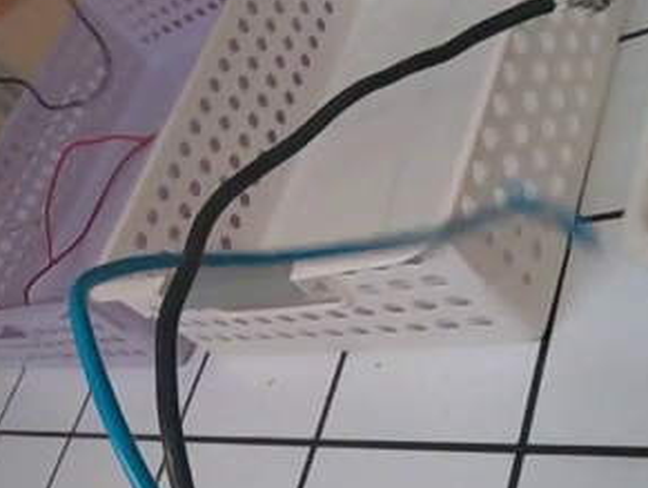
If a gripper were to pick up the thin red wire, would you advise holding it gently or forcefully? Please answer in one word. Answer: Gently
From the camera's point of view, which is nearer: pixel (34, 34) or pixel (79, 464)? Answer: Pixel (79, 464)
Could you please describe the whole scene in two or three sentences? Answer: Two plastic baskets with perforated sides, one white and one pale purple, sit on a white tiled surface with dark lines between the tiles. A thick black cable and a blue cable pass in front of the white basket. Thin red and black wires can be seen at the purple basket.
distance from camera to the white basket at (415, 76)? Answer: 496 mm
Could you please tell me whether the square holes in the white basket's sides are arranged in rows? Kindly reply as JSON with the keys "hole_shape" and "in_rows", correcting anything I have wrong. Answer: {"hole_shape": "round, not square", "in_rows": true}
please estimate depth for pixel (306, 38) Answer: 547 mm
